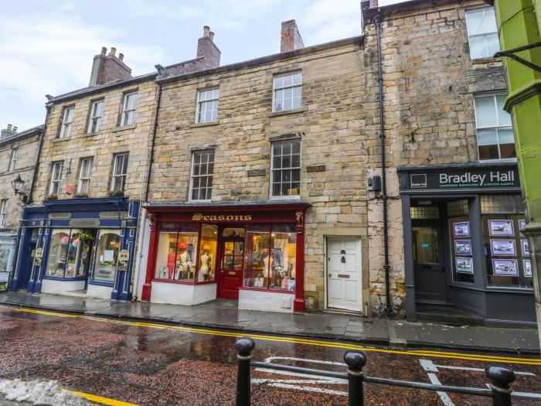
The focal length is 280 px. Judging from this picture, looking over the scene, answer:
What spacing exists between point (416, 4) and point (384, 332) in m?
10.6

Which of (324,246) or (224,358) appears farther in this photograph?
(324,246)

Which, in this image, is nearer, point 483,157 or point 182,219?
point 483,157

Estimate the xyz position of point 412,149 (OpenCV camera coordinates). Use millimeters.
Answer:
(4539, -1707, 8961)

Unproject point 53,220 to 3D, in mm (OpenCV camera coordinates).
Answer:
(-10749, 881, 13883)

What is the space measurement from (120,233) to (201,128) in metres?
5.72

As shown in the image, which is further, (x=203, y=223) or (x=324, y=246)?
(x=203, y=223)

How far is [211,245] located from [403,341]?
25.6ft

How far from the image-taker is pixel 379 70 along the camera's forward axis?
380 inches

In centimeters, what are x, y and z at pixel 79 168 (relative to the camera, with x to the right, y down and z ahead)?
(-969, -176, 1419)

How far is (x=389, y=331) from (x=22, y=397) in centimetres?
714

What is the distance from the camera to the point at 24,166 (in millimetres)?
16328

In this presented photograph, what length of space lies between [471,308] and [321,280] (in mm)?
4301

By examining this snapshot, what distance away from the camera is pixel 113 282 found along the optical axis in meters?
12.1

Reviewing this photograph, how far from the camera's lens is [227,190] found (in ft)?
36.3

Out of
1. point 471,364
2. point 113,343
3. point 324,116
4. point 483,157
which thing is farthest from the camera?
point 324,116

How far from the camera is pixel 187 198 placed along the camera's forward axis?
11750 millimetres

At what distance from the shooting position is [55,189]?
14.7m

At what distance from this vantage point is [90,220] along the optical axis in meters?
12.9

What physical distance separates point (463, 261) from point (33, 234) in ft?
63.7

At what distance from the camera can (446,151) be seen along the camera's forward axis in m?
8.65

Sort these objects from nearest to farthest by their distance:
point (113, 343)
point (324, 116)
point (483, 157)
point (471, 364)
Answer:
point (471, 364)
point (113, 343)
point (483, 157)
point (324, 116)

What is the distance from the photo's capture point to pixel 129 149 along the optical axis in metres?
13.1
